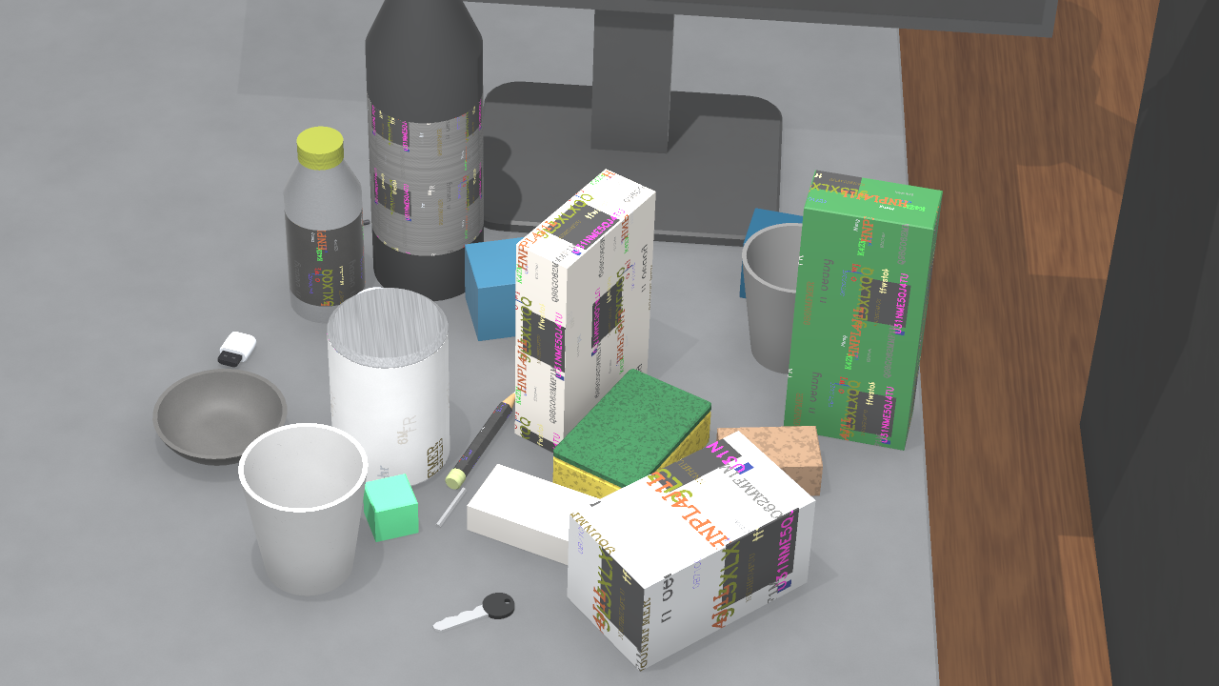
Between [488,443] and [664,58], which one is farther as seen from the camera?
[664,58]

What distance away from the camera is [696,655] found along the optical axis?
5.361 feet

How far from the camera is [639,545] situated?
1601 millimetres

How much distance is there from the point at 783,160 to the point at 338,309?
0.439 metres

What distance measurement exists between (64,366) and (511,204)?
0.336 meters

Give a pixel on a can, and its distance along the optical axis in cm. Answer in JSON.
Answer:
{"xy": [391, 381], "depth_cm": 166.8}

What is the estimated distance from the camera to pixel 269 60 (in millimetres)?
2079

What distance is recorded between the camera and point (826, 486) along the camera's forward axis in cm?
174.6

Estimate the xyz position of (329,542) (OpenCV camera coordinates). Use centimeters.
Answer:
(-16.5, 11.8, 162.9)

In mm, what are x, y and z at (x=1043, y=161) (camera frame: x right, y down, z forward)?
(505, -211, 3209)

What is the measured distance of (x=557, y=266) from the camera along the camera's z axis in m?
1.659

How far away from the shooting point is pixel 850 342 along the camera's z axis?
5.656 feet

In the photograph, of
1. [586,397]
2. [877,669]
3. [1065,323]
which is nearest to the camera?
[877,669]

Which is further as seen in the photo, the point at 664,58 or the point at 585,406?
the point at 664,58

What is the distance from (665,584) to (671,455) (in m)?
0.154

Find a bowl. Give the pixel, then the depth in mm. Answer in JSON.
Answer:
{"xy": [217, 414], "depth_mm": 1775}

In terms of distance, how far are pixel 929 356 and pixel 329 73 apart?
1.056 metres

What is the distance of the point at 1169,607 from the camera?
233.2 cm

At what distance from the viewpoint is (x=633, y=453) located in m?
1.713
